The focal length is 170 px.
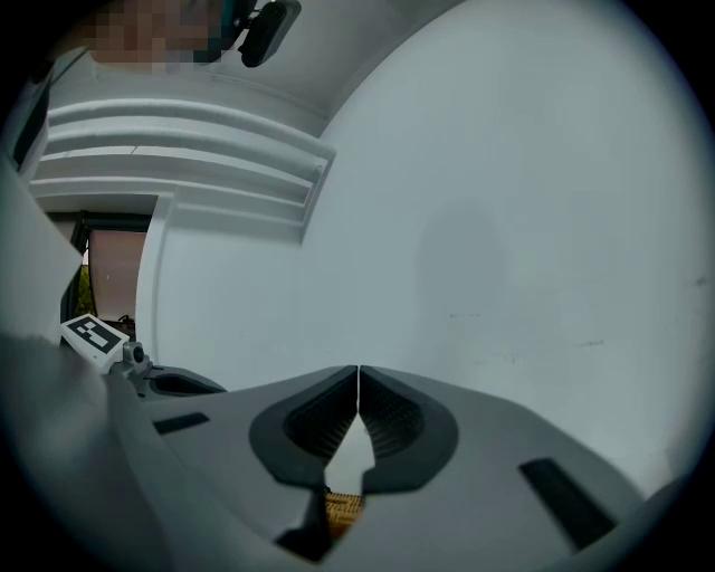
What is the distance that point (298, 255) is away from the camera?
3.215 ft

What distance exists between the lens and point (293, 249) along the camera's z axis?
966 mm

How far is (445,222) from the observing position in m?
0.35

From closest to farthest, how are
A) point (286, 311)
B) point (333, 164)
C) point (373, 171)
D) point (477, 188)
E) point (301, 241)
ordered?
point (477, 188)
point (373, 171)
point (333, 164)
point (286, 311)
point (301, 241)

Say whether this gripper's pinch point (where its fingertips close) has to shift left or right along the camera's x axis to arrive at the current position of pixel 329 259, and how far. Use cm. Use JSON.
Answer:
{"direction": "left", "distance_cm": 12.5}

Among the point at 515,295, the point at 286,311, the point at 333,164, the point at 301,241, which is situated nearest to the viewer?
the point at 515,295

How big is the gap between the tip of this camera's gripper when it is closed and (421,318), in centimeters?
31.7

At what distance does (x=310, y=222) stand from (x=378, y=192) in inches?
20.72

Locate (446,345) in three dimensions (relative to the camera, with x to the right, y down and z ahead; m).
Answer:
(0.187, 0.139, 0.330)

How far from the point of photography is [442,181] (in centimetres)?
34.6

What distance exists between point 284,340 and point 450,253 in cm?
88.1

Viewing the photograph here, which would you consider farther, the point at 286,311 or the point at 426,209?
the point at 286,311

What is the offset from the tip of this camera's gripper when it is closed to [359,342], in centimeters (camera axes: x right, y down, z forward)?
(0.5, 14.8, 43.2)

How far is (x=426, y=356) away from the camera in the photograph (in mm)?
363

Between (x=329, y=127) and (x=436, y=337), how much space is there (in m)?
1.33

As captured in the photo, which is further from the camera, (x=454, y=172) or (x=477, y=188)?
(x=454, y=172)

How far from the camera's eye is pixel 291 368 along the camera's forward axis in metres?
0.84

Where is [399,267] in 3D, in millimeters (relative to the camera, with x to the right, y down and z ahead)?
(105, -37, 439)

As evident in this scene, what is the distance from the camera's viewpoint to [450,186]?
1.090 feet

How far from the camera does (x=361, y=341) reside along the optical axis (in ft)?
1.74

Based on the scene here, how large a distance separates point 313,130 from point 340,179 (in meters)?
0.92

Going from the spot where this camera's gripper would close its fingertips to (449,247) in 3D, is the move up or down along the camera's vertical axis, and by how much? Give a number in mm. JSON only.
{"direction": "up", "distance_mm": 127}

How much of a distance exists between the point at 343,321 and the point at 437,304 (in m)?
0.36

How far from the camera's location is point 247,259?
808 mm

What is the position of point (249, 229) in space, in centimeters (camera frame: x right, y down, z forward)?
(-62.2, -29.4, 83.4)

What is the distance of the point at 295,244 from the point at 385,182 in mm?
688

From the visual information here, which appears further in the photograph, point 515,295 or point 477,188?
point 477,188
